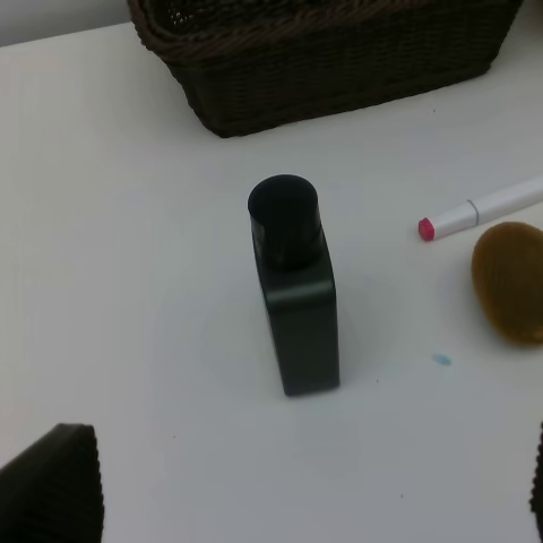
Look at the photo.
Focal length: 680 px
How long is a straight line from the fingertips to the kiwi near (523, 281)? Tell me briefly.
30.1 centimeters from the fingertips.
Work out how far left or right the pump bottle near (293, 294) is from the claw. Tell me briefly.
Maybe 0.4 centimeters left.
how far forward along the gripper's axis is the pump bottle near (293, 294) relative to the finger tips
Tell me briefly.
18.9 centimeters ahead.
